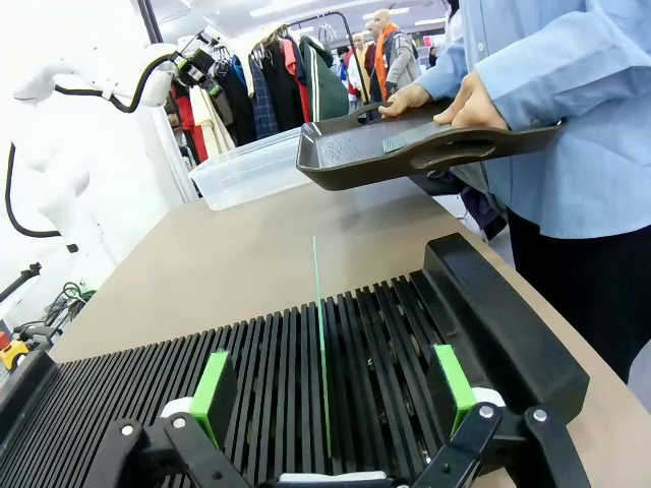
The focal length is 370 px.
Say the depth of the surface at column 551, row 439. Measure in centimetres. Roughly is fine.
Somewhere near 8 cm.
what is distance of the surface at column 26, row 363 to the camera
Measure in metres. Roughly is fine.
About 0.29 m.
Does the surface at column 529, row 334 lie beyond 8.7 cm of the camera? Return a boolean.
True
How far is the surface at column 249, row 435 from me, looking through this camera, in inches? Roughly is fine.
The surface at column 249, row 435 sits about 8 in away.
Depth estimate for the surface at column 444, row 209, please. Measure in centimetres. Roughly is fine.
Maybe 45 cm.
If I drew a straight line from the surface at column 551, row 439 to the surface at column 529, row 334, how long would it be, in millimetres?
They're about 103 mm apart.
